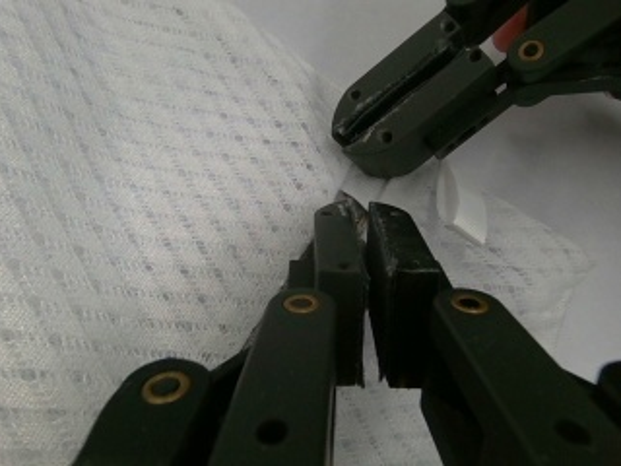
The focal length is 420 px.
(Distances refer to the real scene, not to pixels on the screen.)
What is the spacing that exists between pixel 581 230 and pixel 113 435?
16.7cm

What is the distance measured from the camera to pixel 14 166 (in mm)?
91

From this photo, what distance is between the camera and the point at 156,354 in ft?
0.292

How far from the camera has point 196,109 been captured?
113 millimetres

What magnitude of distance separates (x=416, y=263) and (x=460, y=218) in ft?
0.166

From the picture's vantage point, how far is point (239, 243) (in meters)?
0.104

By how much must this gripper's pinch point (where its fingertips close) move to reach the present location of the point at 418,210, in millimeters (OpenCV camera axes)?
(21, -9, 15)

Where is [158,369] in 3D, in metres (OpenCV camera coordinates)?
(-0.022, 0.020, 0.061)

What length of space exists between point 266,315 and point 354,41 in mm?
112

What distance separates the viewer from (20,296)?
0.276ft

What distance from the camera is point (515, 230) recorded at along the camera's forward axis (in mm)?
131

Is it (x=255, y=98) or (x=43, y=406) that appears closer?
(x=43, y=406)

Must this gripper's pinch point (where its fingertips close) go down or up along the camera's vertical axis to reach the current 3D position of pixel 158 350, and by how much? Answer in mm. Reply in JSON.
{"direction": "down", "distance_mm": 23}

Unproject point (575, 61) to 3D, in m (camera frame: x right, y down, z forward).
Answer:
(0.060, -0.039, 0.094)

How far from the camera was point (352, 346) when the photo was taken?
7.7cm

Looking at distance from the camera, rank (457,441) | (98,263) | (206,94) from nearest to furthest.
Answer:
(457,441) < (98,263) < (206,94)

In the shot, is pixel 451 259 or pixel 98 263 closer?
pixel 98 263

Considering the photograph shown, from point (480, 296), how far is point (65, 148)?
9.4 centimetres

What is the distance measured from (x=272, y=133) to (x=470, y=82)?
53 millimetres

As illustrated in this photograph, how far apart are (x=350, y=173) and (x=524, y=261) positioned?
0.061 meters

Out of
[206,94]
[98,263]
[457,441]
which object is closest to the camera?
[457,441]

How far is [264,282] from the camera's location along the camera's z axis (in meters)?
0.103

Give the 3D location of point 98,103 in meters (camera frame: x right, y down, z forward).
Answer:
(-0.052, -0.032, 0.103)

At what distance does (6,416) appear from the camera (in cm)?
7.7

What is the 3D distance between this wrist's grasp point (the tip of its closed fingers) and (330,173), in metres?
0.022

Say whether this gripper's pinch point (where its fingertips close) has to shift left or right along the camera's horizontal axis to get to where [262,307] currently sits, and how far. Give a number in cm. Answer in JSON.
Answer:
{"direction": "left", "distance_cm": 2.3}

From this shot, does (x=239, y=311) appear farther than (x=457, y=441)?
Yes
